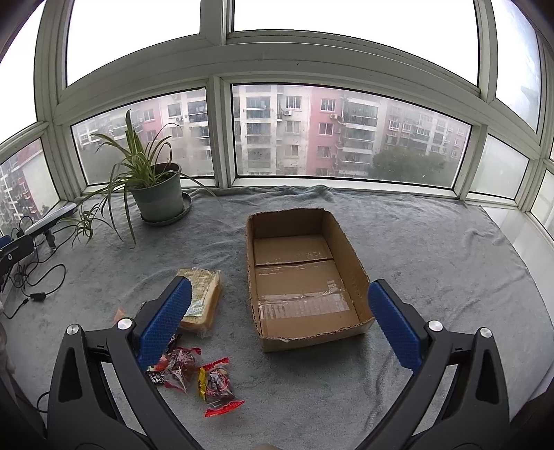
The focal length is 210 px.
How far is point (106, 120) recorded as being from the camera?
0.499 meters

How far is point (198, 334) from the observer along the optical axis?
26.0 cm

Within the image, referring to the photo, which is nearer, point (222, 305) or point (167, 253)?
point (222, 305)

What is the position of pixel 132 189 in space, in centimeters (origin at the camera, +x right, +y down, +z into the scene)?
(-33.5, -6.6, 40.5)

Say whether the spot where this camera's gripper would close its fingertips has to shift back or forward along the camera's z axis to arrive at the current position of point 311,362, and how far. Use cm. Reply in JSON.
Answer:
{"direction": "forward", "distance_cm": 11.7}

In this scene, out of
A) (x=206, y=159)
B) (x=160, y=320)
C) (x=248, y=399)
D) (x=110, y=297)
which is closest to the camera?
(x=160, y=320)

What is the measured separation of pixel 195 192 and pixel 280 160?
10.58 inches

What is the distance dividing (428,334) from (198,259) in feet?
1.343

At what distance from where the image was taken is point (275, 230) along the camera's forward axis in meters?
0.445

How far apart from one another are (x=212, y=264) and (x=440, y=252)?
532 mm

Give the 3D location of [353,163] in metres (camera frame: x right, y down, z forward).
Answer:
(0.235, -0.171, 0.620)

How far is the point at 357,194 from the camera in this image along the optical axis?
0.613 m

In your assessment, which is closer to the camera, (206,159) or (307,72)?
(307,72)

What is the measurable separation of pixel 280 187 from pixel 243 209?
13.4cm

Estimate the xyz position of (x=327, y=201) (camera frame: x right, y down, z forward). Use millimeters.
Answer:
(136, -46, 578)

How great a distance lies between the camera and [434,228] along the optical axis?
485 mm

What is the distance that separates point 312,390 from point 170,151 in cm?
67.4

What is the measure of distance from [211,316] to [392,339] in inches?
11.08

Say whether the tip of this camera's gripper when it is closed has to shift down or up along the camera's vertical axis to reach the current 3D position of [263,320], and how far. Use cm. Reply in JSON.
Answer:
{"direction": "down", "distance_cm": 11.8}

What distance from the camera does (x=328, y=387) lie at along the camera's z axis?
21.4 cm

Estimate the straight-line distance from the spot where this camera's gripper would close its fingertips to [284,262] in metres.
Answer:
0.271

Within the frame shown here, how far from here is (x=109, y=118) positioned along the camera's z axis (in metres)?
0.497

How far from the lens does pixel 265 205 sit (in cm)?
56.4

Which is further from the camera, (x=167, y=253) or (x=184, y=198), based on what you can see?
(x=184, y=198)

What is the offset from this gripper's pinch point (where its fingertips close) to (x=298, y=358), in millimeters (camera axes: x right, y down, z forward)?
(28, 160, 123)

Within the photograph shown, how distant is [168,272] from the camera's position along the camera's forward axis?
36.7 centimetres

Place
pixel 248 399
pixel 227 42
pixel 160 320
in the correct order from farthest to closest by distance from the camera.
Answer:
pixel 227 42, pixel 248 399, pixel 160 320
